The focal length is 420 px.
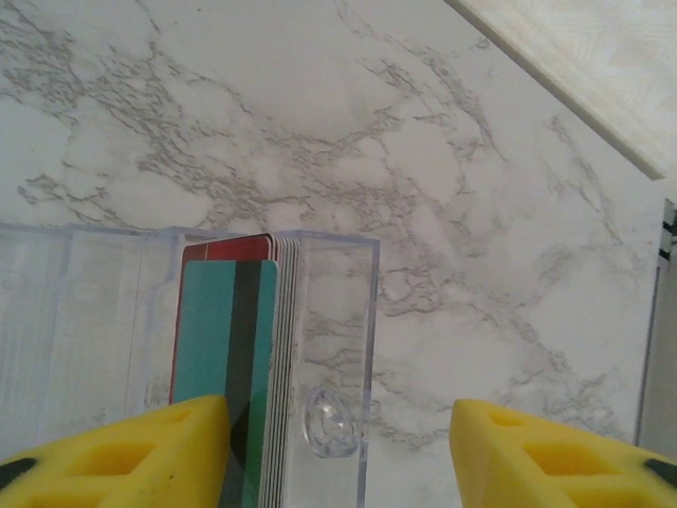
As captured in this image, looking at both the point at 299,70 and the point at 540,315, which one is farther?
the point at 540,315

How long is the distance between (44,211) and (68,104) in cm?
4.3

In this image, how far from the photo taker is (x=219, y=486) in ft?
0.282

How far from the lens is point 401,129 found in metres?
0.238

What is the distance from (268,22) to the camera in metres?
0.201

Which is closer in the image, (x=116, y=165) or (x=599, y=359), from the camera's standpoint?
(x=116, y=165)

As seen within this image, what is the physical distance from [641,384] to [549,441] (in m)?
0.369

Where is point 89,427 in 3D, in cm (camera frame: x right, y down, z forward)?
(-9.5, 6.5, 15.8)

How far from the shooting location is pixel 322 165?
0.212 m

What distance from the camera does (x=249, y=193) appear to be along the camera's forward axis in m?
0.193

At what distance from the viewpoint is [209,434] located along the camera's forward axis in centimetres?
8.0

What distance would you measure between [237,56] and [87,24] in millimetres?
60

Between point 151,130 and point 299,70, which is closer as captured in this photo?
point 151,130

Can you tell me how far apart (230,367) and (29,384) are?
10.3 cm

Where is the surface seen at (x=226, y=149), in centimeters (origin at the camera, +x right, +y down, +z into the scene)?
(-5.0, -4.9, 18.9)

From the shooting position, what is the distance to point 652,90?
0.292m

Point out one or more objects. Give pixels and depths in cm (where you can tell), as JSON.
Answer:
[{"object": "credit cards", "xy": [227, 360], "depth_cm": 9.9}, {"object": "clear box", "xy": [333, 349]}]

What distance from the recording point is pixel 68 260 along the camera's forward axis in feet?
0.515
